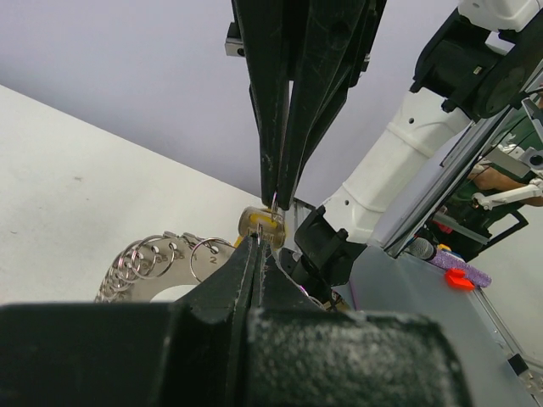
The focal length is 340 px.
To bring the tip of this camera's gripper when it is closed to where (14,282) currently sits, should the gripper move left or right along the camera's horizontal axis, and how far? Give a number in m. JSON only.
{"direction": "left", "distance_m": 0.262}

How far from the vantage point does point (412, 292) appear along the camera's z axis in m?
0.694

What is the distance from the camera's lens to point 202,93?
2.195 ft

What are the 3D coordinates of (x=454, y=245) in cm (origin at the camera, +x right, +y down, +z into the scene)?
(76.2, 15.8, 136.7)

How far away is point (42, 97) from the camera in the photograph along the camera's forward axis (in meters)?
0.685

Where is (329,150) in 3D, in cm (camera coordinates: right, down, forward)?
(12.8, -12.1, 71.3)

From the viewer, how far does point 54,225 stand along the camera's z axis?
42.4cm

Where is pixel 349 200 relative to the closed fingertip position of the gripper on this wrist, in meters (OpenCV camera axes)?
(0.105, -0.026, 0.267)

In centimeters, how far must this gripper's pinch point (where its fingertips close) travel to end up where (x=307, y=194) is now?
63.0

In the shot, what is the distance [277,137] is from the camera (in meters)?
0.147

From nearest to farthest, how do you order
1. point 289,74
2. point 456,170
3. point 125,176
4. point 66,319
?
point 66,319 < point 289,74 < point 125,176 < point 456,170

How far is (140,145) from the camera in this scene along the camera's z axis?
72.9cm

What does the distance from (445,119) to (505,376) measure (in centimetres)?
53.1

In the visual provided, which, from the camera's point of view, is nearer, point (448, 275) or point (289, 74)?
point (289, 74)

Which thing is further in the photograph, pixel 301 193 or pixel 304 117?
pixel 301 193

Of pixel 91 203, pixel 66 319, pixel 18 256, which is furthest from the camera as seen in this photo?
pixel 91 203

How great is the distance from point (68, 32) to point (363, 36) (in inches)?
26.80

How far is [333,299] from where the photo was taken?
56.2cm

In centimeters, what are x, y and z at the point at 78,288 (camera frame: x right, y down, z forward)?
(-21.5, 9.1, 37.1)

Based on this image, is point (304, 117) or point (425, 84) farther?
point (425, 84)

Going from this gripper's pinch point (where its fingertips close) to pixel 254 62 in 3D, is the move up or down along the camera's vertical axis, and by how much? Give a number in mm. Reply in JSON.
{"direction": "up", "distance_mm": 75}

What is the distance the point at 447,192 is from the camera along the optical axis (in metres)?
0.695

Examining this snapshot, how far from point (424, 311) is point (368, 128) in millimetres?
384

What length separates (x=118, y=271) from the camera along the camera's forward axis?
6.61 inches

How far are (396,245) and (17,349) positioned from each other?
812 millimetres

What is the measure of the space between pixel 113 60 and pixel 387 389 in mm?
756

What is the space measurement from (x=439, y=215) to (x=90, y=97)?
47.19 inches
